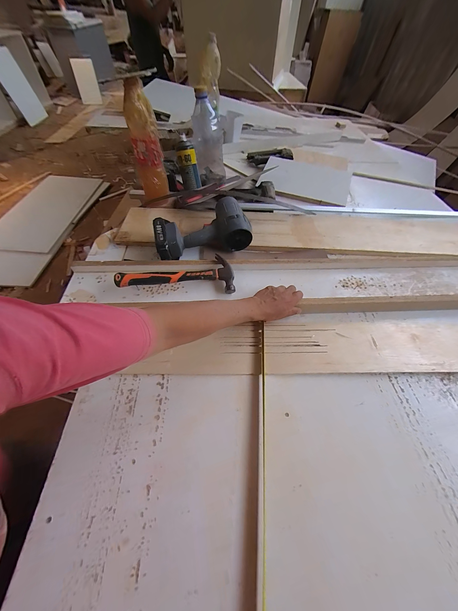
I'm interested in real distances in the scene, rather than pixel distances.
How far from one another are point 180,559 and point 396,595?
28.7 centimetres

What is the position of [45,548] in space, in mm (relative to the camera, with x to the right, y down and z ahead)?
(-248, 328, 293)

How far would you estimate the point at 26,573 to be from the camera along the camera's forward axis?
28.0cm

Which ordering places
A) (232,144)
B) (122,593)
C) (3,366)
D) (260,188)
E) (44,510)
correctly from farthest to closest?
(232,144) → (260,188) → (44,510) → (122,593) → (3,366)

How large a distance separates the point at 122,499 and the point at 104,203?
2556 millimetres

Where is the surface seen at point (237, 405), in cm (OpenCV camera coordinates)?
(1.6, 18.9, 41.0)

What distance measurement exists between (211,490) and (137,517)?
111 millimetres

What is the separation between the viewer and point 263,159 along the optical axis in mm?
980

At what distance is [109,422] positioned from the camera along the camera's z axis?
1.264 feet

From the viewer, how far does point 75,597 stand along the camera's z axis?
0.272m

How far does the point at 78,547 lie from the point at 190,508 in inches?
6.05

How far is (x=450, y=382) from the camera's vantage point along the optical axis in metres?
0.451

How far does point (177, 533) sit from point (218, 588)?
78mm

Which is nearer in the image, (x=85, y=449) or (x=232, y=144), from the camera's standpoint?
(x=85, y=449)

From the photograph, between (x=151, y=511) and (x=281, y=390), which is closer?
(x=151, y=511)

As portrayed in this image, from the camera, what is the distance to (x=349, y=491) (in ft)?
1.124

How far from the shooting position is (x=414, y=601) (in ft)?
0.927

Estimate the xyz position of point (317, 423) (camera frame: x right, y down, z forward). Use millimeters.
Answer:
(164, 217, 400)

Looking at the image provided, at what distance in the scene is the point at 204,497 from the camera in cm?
33.3

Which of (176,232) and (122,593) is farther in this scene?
(176,232)

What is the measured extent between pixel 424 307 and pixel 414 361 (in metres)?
0.166

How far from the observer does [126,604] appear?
0.271m

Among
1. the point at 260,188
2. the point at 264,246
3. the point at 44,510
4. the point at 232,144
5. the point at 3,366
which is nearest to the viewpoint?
the point at 3,366
